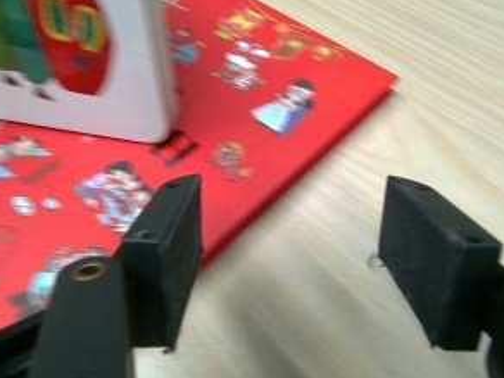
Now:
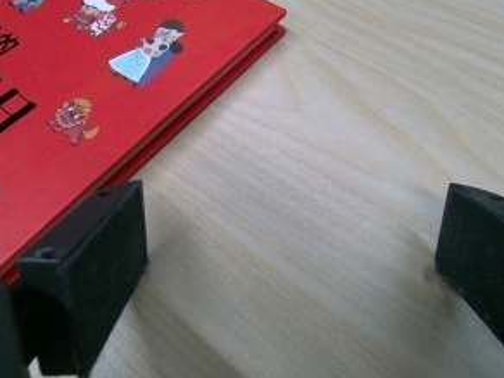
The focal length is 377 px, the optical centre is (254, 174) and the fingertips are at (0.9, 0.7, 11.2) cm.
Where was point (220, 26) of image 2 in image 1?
[342, 88]
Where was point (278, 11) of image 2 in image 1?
[389, 76]
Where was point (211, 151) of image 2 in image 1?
[337, 195]
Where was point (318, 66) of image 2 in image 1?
[423, 126]
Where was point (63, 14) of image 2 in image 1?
[213, 69]
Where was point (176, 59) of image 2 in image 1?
[307, 114]
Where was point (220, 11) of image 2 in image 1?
[341, 74]
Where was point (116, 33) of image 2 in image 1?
[257, 88]
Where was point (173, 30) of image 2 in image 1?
[304, 88]
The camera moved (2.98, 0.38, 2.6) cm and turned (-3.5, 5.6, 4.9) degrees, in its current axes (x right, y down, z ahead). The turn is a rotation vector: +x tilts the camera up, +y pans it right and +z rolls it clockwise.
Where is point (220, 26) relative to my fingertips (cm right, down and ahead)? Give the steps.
Match in image 1: (342, 88)
Lens distortion: small
With the camera's turn undone = (342, 88) rotated by (3.5, -5.6, -4.9) degrees = (296, 59)
Shift in x = 296 - 220 = 76 px
Pixels from centre = 296 - 254 = 42 px
Depth = (focal length * move right - pixels from centre * move ahead) / shift = (377 * 2.98 - 42 * 2.6) / 76 = (1123.46 - 109.2) / 76 = 1014.26 / 76 = 13.3 cm
Right of the camera = (x - centre x) * depth / focal length = (220 - 254) * 13.3 / 377 = -1.2 cm
Down from the camera = (y - centre y) * depth / focal length = (26 - 174) * 13.3 / 377 = -5.2 cm
From the fingertips = (right, down, depth) - fingertips = (-1.2, -5.2, 13.3) - (0.9, 0.7, 11.2) = (-2.1, -5.9, 2.1) cm
Between the fingers? no
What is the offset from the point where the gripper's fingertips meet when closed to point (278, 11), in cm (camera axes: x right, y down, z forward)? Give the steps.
Match in image 1: (389, 76)
Lens distortion: small
With the camera's turn undone = (389, 76) rotated by (3.5, -5.6, -4.9) degrees = (341, 45)
Shift in x = 341 - 278 = 63 px
Pixels from centre = 341 - 254 = 87 px
Depth = (focal length * move right - pixels from centre * move ahead) / shift = (377 * 2.98 - 87 * 2.6) / 63 = (1123.46 - 226.2) / 63 = 897.26 / 63 = 14.2 cm
Right of the camera = (x - centre x) * depth / focal length = (278 - 254) * 14.2 / 377 = 0.9 cm
Down from the camera = (y - centre y) * depth / focal length = (11 - 174) * 14.2 / 377 = -6.1 cm
From the fingertips = (right, down, depth) - fingertips = (0.9, -6.1, 14.2) - (0.9, 0.7, 11.2) = (0.0, -6.8, 3.0) cm
Between the fingers? no
